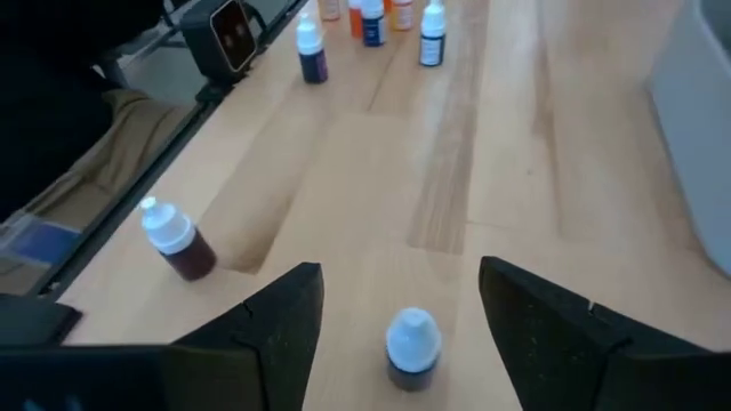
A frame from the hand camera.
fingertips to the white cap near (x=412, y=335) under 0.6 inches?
no

